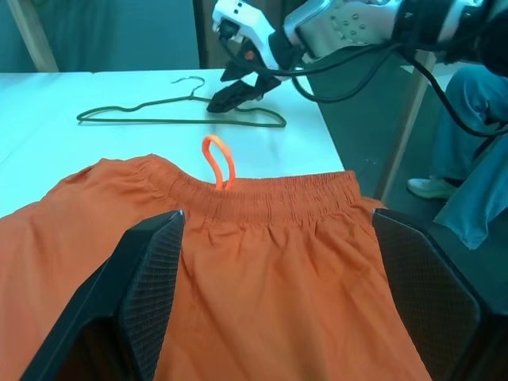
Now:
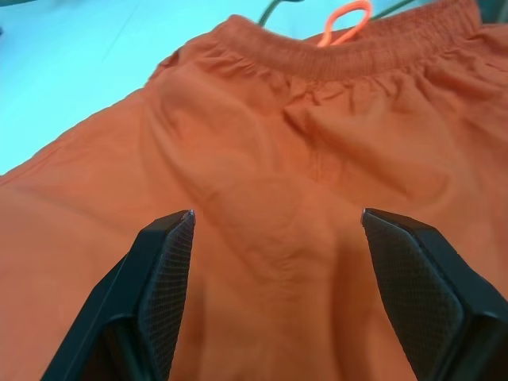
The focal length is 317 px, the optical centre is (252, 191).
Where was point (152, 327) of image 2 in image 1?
on the gripper
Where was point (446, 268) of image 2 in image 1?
on the gripper
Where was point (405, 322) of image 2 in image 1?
on the gripper
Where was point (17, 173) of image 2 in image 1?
out of view
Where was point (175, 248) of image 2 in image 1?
on the gripper
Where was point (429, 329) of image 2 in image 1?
on the gripper
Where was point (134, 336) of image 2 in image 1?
on the gripper
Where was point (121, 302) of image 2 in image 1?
on the gripper
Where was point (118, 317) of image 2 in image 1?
on the gripper
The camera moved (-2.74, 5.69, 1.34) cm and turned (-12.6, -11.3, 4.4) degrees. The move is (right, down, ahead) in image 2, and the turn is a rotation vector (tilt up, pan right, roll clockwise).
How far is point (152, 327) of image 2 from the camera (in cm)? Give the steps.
Same point in image 1: it moves with the camera, so can't triangulate
Estimated depth ≈ 6.5 cm
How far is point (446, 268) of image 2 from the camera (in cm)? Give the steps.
Same point in image 1: it moves with the camera, so can't triangulate
Estimated depth ≈ 6.5 cm
